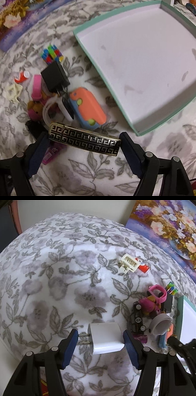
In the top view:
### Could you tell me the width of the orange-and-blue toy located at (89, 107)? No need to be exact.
42 mm.

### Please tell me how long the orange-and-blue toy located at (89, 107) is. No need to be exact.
70 mm.

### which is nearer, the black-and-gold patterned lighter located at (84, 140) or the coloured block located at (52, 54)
The black-and-gold patterned lighter.

